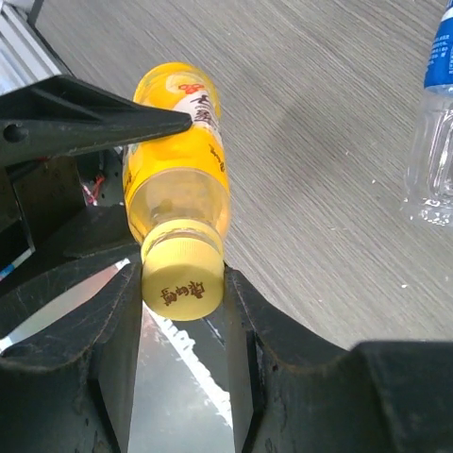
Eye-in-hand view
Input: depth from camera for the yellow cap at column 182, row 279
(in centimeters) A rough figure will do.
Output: ~14 cm
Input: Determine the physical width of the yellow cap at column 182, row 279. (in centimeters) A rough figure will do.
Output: ~3 cm
